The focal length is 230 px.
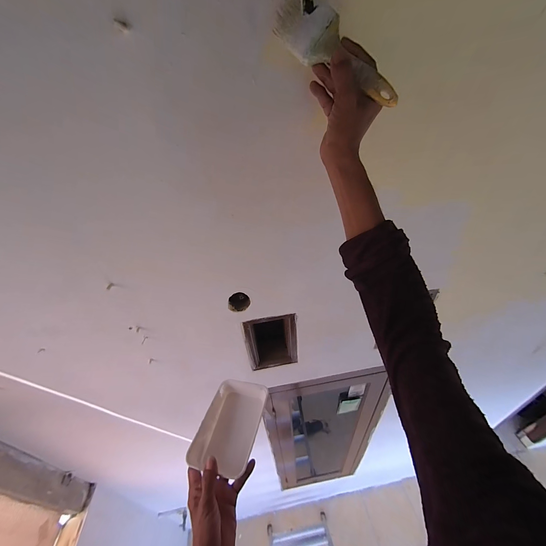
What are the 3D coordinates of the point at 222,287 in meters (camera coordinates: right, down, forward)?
(-0.124, 0.035, 0.575)

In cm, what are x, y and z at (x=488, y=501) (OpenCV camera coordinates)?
(18.0, 19.1, 19.4)

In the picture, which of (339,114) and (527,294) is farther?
(527,294)

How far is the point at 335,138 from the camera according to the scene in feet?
1.022

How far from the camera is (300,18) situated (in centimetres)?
30.1

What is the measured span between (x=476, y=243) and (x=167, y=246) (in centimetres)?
122.0

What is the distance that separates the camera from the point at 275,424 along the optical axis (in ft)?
3.647

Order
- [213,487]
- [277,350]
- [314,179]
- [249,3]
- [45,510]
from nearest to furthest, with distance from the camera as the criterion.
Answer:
[249,3] < [213,487] < [314,179] < [277,350] < [45,510]

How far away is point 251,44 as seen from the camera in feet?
1.071

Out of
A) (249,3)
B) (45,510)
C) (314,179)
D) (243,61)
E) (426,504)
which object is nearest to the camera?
(426,504)

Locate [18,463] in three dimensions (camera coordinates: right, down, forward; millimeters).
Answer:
(-984, 738, 899)

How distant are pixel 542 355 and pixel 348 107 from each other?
1490 millimetres

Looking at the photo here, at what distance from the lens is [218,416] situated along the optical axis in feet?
1.651

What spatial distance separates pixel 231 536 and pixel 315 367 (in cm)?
50.2

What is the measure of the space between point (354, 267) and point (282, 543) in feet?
7.768

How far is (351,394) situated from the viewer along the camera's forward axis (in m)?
1.031

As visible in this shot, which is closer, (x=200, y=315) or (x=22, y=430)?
(x=200, y=315)

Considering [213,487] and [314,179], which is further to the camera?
[314,179]

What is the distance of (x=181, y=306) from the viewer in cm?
59.1

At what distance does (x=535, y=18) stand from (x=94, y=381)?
125.2 centimetres

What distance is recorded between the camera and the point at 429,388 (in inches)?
9.76

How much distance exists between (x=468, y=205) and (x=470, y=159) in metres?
0.101

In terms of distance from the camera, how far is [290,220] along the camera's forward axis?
1.803 feet
